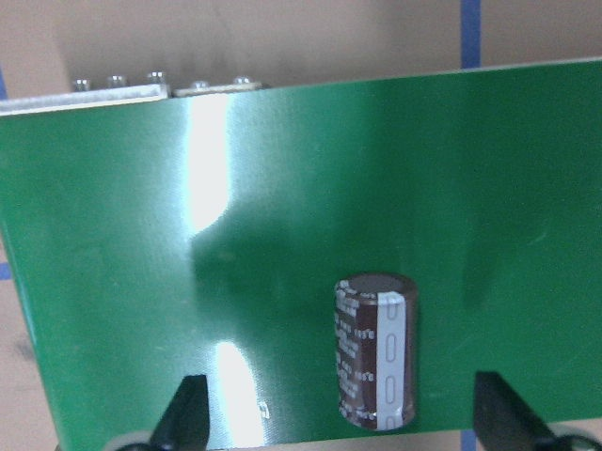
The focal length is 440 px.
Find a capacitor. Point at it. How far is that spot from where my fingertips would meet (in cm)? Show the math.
Where the fingertips would meet: pixel (337, 383), depth ~ 16.0 cm
Capacitor: pixel (377, 309), depth ~ 15.7 cm
Forward = object depth - fingertip depth = 15.7 - 16.0 = -0.3 cm
Right of the fingertips ~ 1.4 cm
Down from the fingertips ~ -2.8 cm
Distance = sqrt(forward**2 + right**2 + down**2) = sqrt((-0.3)**2 + 1.4**2 + (-2.8)**2) = 3.1 cm
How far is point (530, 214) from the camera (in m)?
0.171
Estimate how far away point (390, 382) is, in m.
0.166
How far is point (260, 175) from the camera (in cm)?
16.6
